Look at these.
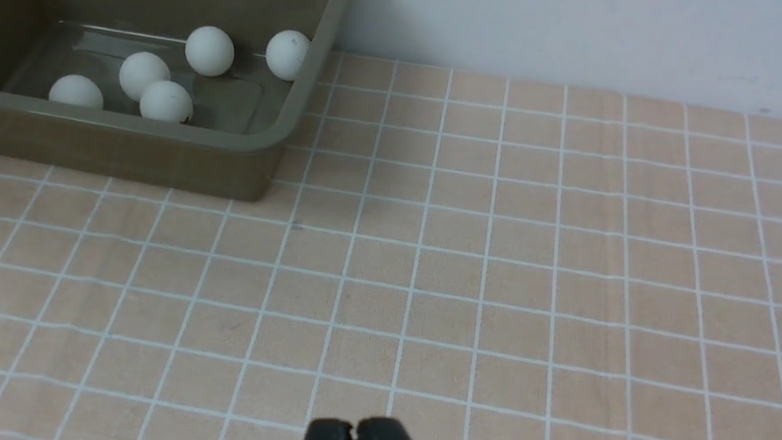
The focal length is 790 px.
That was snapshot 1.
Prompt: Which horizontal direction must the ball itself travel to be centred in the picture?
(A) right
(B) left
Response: (A) right

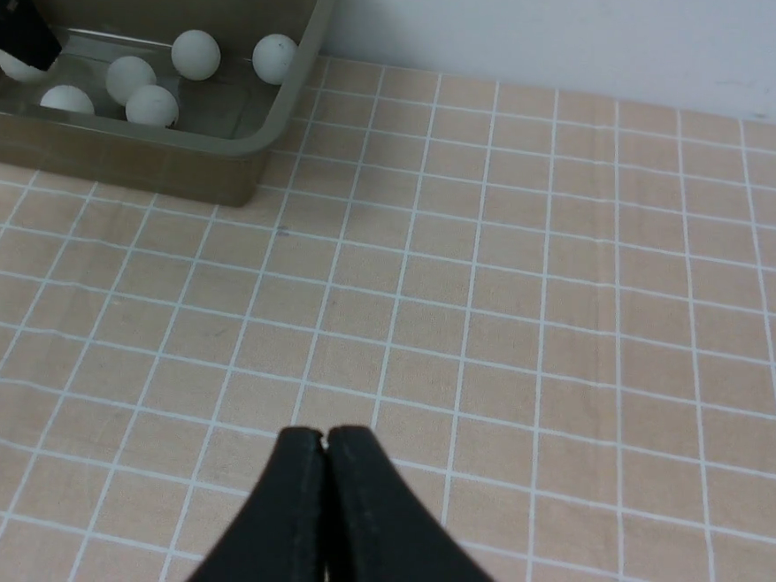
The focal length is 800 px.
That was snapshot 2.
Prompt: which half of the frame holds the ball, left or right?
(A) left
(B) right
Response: (A) left

